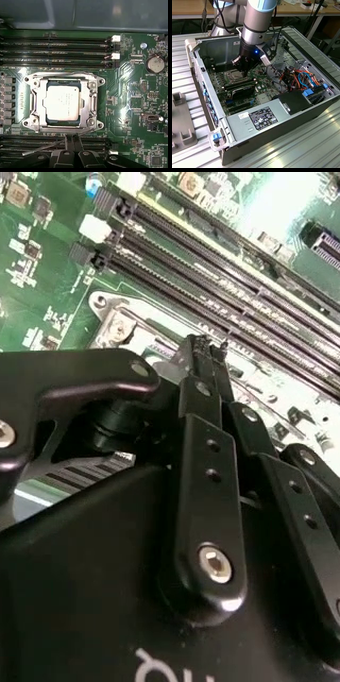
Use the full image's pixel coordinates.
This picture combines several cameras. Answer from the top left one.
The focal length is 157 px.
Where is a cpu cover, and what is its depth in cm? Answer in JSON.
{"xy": [88, 103], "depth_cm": 19.1}
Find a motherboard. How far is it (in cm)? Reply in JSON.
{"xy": [128, 109], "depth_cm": 19.8}
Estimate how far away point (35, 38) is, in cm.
19.4
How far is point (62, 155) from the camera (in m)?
0.110
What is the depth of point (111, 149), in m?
0.185
